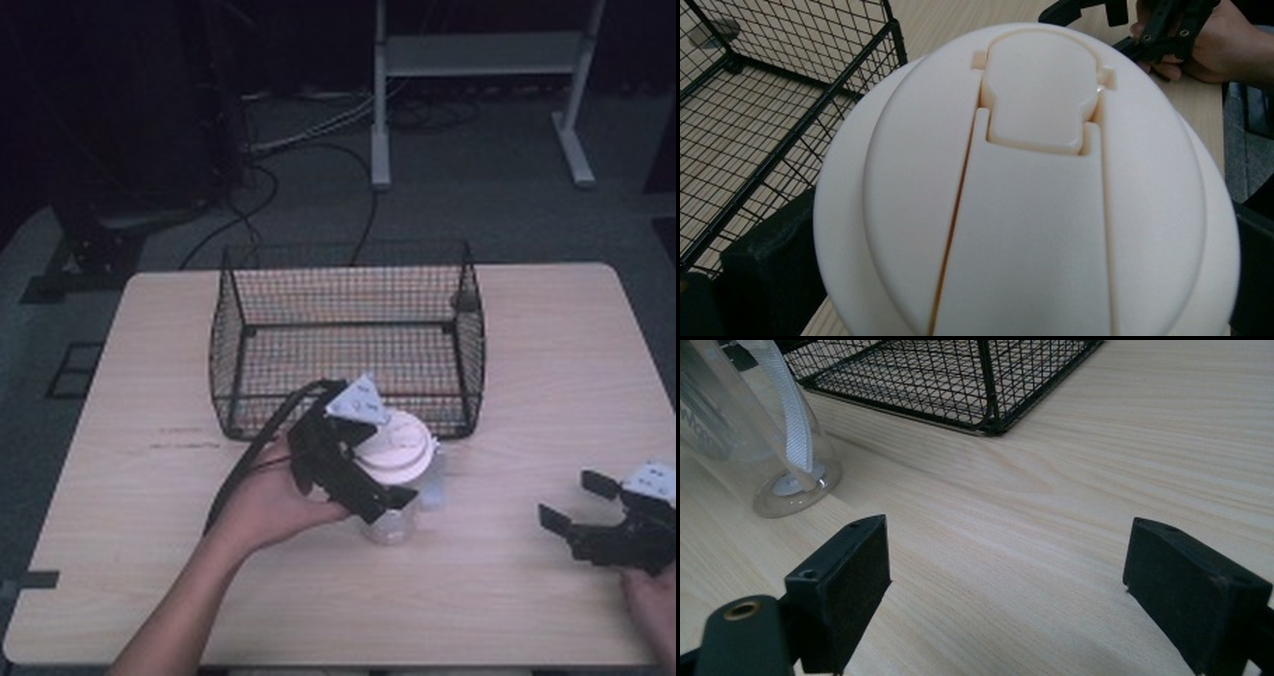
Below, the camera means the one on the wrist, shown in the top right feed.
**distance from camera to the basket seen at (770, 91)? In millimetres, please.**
About 289 mm.

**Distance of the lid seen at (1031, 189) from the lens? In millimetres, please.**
About 48 mm.

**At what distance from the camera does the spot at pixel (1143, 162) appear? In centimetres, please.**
About 5 cm.

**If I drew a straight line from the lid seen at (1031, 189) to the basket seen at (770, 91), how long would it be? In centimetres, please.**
About 33 cm.

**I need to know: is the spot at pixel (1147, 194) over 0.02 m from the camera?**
Yes.

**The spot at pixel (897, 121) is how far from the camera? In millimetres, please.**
About 57 mm.

